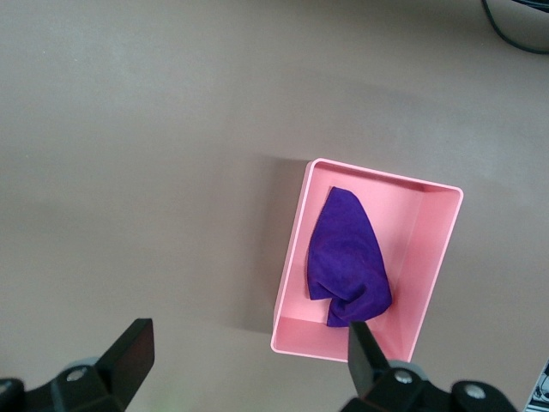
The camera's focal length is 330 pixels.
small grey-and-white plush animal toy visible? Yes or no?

No

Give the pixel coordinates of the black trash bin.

I can't tell, because I don't see any black trash bin.

Point to a pink bin.

column 430, row 257

Can you tell how far the point at column 32, row 308 is from the camera? No need to be exact.

607 millimetres

Tell me how far it is between the point at column 509, row 255 and the point at column 527, row 81. No need to be exact.

318 millimetres

